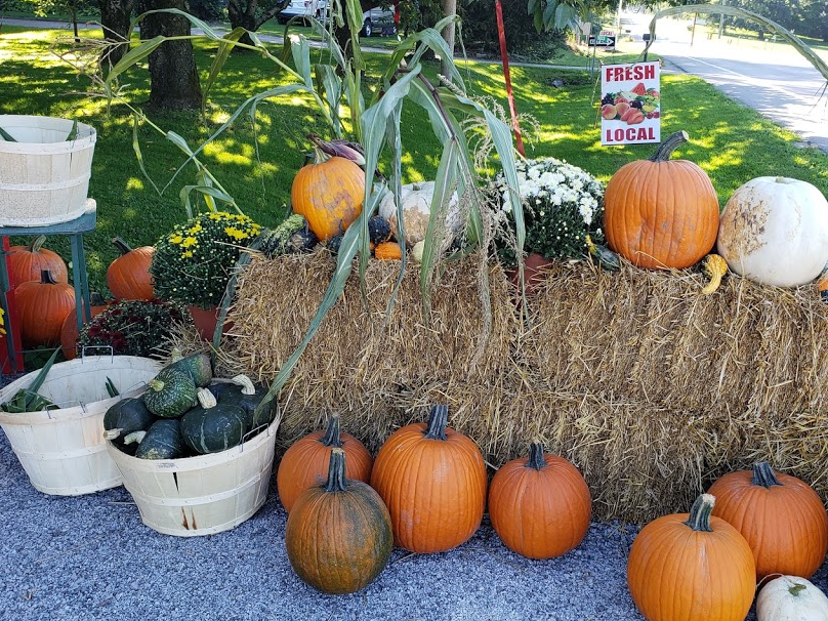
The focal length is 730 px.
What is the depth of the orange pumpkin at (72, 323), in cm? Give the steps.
Opposite edges: (98, 293), (62, 351)
True size ≈ 35.8 cm
Size in pixels = √((98 - 62)² + (351 - 293)²) = 68 px
Distance from the camera = focal length × true size / size in pixels = 730 × 35.8 / 68 = 384.3 cm
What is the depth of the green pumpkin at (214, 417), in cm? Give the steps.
Opposite edges: (187, 413), (241, 443)
True size ≈ 23.4 cm
Size in pixels = √((241 - 187)² + (443 - 413)²) = 62 px
Distance from the camera = focal length × true size / size in pixels = 730 × 23.4 / 62 = 275.5 cm
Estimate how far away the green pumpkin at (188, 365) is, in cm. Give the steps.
Opposite edges: (163, 369), (213, 369)
True size ≈ 20.9 cm
Size in pixels = 213 - 163 = 50 px
Distance from the camera = focal length × true size / size in pixels = 730 × 20.9 / 50 = 305.1 cm
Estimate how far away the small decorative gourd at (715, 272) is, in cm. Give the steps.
Opposite edges: (714, 253), (713, 293)
True size ≈ 14.9 cm
Size in pixels = √((714 - 713)² + (293 - 253)²) = 40 px
Distance from the camera = focal length × true size / size in pixels = 730 × 14.9 / 40 = 271.9 cm
